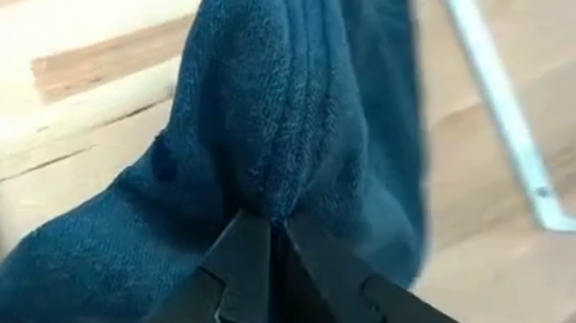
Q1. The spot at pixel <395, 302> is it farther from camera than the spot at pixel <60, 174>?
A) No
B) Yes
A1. A) No

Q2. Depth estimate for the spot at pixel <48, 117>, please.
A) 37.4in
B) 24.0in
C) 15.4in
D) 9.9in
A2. D) 9.9in

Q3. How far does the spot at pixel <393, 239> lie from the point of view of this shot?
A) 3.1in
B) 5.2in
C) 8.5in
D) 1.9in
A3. B) 5.2in

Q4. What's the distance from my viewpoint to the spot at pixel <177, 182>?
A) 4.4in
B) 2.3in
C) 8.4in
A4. A) 4.4in

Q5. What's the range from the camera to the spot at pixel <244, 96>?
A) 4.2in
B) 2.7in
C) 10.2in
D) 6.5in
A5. A) 4.2in

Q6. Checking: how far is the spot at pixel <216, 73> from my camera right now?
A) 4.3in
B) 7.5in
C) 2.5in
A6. A) 4.3in

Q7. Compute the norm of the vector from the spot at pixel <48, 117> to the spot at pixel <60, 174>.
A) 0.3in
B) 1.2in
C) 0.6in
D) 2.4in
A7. B) 1.2in

